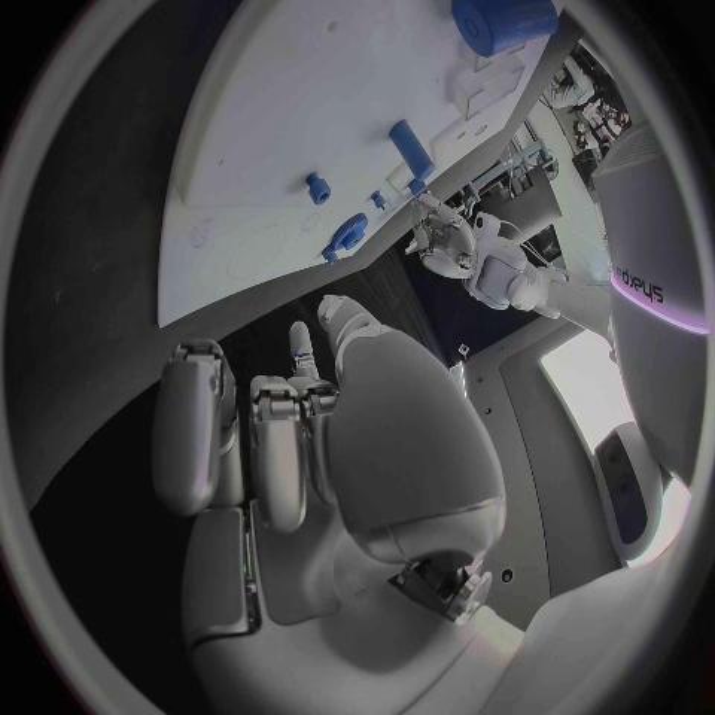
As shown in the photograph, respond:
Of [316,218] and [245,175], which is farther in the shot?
[316,218]

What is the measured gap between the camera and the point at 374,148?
120 mm

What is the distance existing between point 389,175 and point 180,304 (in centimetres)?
24.4

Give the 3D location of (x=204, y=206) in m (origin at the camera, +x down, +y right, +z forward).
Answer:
(-0.056, -0.069, 0.068)

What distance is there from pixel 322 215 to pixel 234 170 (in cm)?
13.9

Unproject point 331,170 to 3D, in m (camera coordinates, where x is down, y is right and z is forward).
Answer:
(-0.104, -0.015, 0.117)

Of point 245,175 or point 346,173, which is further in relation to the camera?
point 346,173

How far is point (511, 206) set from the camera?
1067 mm

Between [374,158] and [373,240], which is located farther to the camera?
[373,240]

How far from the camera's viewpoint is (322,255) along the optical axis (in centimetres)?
30.0

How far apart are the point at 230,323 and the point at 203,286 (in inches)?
5.24

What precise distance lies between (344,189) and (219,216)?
111mm

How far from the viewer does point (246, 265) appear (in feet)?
0.548

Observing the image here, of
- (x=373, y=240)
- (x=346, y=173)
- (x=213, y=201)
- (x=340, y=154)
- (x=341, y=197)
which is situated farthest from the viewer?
(x=373, y=240)

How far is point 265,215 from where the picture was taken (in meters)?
0.128

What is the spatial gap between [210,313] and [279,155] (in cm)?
17.6

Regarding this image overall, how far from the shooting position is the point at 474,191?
106.0cm

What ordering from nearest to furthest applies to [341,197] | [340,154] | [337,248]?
1. [340,154]
2. [341,197]
3. [337,248]

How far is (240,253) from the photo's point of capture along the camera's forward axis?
14.5 cm

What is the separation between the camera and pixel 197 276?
12.1 cm

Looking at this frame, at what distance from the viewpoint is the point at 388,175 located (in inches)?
7.90

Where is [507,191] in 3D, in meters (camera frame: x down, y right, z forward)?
(-1.025, 1.199, 1.078)
